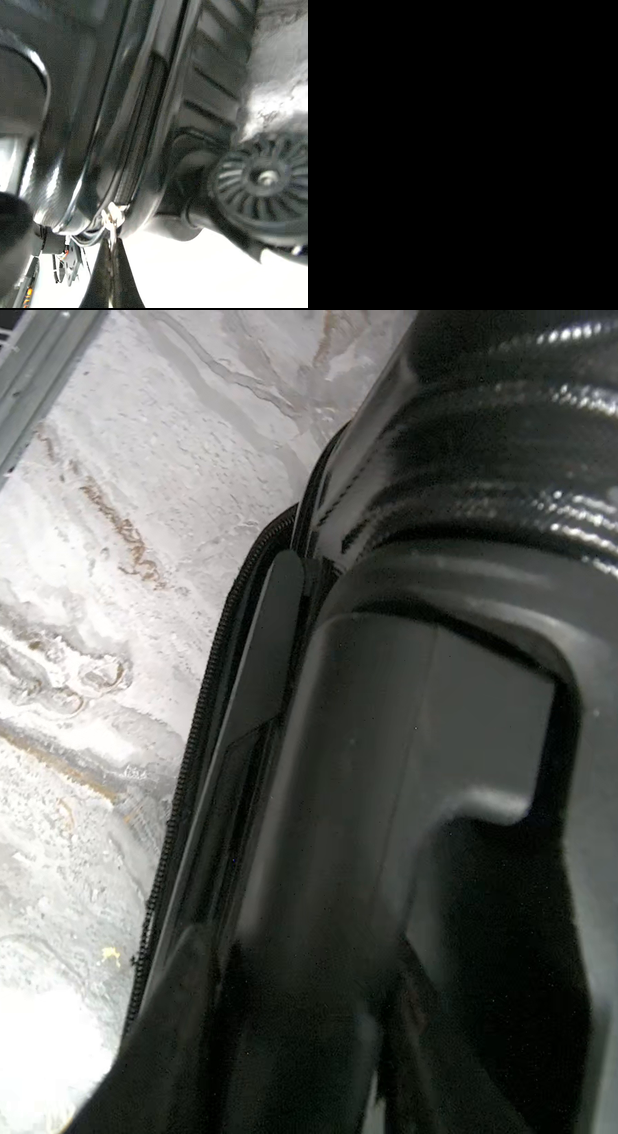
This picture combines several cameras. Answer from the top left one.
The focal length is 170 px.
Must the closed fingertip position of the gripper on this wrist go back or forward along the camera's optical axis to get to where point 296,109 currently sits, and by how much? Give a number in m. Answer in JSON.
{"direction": "forward", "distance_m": 0.038}

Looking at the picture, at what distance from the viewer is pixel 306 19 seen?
0.140 meters

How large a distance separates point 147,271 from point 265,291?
11.7cm

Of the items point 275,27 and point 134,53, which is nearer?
point 134,53

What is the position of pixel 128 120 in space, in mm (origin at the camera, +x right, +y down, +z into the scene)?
(-12, -14, 77)

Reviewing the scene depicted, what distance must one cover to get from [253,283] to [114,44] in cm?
15.5

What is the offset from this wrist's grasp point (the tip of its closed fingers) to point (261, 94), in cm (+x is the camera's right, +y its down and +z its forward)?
(9.8, -9.1, 5.6)

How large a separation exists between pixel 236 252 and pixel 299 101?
103 mm

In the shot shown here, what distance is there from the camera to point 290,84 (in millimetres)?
138

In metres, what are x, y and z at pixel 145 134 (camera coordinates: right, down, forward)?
(-0.005, -0.009, 0.085)

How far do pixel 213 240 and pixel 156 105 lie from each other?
0.121 meters

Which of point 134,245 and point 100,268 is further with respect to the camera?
point 134,245

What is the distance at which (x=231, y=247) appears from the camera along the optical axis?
145mm

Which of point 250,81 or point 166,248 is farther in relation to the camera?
point 166,248

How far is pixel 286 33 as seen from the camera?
0.480 feet

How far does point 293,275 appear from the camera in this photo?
0.118 m

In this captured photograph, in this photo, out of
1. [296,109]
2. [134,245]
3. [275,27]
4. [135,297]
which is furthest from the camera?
[134,245]

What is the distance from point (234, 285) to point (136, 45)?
15.5 cm

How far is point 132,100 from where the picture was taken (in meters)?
0.075

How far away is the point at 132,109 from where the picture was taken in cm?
7.7

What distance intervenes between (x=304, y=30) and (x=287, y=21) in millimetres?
16

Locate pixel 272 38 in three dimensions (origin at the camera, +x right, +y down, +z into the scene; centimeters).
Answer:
(8.6, -8.2, 15.3)

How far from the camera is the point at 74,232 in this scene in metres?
0.085

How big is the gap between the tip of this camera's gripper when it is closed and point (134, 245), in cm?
15.1

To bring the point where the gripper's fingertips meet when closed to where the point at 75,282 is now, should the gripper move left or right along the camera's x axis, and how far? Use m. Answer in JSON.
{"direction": "left", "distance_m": 0.142}

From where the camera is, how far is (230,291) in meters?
0.138

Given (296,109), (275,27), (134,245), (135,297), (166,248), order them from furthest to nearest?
(134,245), (166,248), (275,27), (296,109), (135,297)
